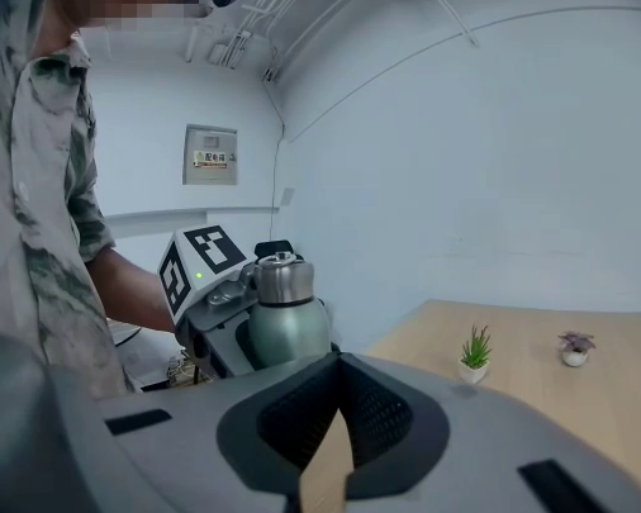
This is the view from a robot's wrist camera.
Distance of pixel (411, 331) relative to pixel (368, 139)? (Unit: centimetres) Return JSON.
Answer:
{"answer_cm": 120.0}
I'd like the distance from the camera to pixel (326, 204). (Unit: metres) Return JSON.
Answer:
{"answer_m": 1.575}
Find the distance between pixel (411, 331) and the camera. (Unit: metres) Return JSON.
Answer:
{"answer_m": 0.607}
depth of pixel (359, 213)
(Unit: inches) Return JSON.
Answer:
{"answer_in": 51.9}
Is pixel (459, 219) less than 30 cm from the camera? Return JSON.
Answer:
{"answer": false}
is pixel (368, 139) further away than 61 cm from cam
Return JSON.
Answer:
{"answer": true}
